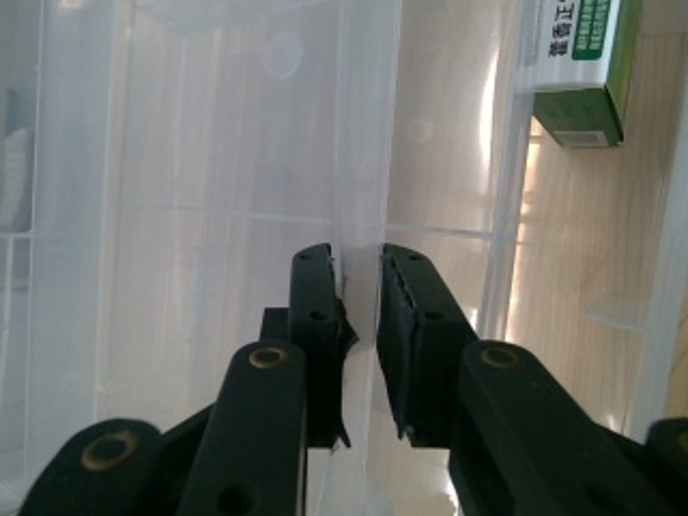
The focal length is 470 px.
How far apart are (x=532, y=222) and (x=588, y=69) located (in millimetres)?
110

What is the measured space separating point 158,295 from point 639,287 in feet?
0.764

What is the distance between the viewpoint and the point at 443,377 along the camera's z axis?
3.15 inches

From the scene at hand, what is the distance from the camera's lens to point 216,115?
21.1 cm

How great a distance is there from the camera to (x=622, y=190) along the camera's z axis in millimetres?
227

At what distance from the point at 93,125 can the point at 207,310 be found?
0.396ft

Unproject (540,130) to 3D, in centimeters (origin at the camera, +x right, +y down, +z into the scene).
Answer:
(9.9, -6.5, 24.4)

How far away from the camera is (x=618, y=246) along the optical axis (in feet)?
0.747

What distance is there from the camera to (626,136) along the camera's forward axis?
22.6cm

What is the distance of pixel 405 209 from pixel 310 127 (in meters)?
0.114

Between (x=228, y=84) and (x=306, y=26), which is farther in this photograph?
(x=228, y=84)

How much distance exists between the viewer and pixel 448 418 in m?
0.081

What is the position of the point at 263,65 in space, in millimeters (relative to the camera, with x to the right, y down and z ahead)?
(-34, -81, 195)

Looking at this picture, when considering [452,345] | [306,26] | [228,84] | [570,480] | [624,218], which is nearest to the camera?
[570,480]

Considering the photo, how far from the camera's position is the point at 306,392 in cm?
7.1

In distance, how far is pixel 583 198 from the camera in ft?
0.772

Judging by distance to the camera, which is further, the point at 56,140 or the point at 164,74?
the point at 56,140

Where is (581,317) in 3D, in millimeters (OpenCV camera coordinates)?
(115, 29, 236)

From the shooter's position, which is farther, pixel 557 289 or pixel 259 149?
pixel 557 289

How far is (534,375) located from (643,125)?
0.202 metres

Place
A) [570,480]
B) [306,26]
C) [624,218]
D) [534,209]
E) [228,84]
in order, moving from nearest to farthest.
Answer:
[570,480] < [306,26] < [228,84] < [624,218] < [534,209]

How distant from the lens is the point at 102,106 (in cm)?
23.8

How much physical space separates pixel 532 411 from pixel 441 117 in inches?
9.24
